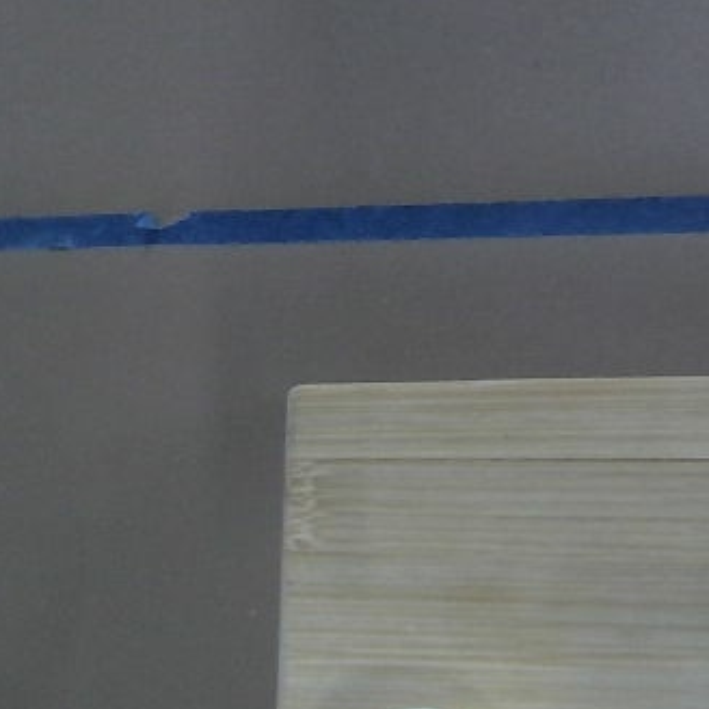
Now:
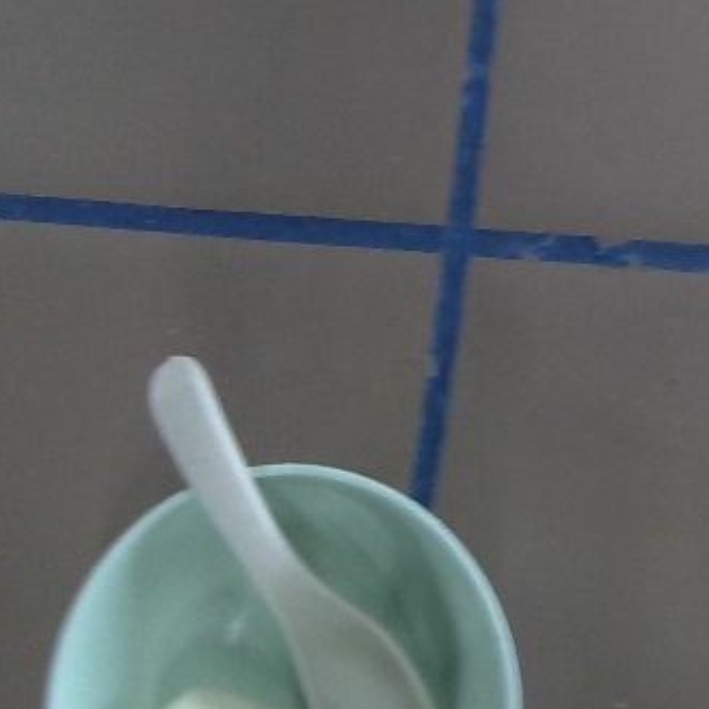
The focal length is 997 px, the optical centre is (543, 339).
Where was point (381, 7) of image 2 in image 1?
out of view
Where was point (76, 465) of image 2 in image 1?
out of view
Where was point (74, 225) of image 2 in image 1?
out of view
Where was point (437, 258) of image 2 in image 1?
out of view
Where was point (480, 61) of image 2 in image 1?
out of view
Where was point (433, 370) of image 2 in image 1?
out of view
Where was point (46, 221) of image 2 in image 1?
out of view
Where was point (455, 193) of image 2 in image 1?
out of view
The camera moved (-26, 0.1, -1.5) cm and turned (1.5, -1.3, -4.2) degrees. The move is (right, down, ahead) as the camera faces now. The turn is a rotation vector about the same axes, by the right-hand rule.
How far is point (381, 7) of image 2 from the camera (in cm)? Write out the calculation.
Same point in image 1: out of view, so can't triangulate
Depth by eye ~ 35.3 cm
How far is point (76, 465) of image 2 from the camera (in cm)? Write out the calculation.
Same point in image 1: out of view, so can't triangulate
Depth by eye ~ 34.6 cm
